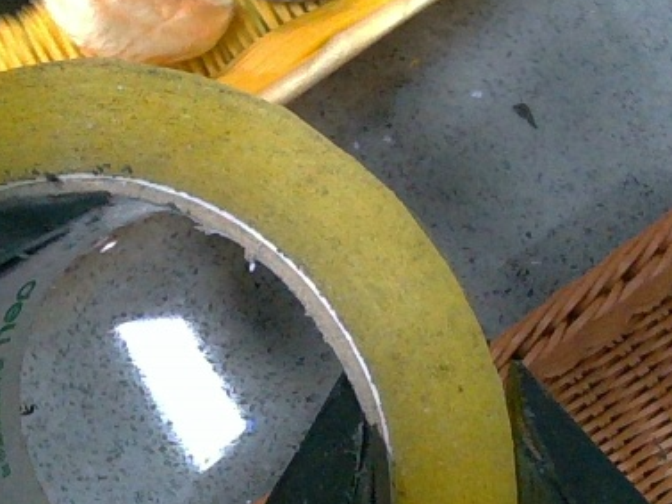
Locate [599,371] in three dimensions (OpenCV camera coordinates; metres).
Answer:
(0.105, 0.048, 0.281)

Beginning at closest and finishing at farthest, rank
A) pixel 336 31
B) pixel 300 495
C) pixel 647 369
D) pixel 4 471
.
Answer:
1. pixel 300 495
2. pixel 4 471
3. pixel 336 31
4. pixel 647 369

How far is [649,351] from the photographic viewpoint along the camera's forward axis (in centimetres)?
28.2

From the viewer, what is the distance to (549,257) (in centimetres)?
29.3

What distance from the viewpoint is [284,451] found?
0.29 meters

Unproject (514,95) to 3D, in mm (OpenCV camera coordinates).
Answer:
(75, -66, 296)

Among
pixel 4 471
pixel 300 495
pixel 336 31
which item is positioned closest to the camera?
pixel 300 495

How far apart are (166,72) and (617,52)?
259mm

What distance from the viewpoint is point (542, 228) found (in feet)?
0.96

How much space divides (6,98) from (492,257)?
23.1 centimetres

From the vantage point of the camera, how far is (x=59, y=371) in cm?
28.5

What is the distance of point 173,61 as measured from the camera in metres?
0.27

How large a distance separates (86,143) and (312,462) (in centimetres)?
4.7

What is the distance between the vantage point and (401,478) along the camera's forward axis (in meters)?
0.09

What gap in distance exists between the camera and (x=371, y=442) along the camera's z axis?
0.09 metres

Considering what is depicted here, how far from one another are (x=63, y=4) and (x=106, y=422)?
6.28 inches

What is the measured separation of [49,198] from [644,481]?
0.870ft

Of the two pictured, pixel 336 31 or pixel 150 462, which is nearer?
pixel 336 31

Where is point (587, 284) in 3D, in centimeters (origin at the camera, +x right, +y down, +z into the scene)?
(8.2, 1.0, 22.8)

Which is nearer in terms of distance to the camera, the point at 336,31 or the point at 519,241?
the point at 336,31

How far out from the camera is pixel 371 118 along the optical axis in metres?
0.29

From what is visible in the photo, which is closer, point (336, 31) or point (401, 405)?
point (401, 405)

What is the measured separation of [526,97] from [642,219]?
0.07m
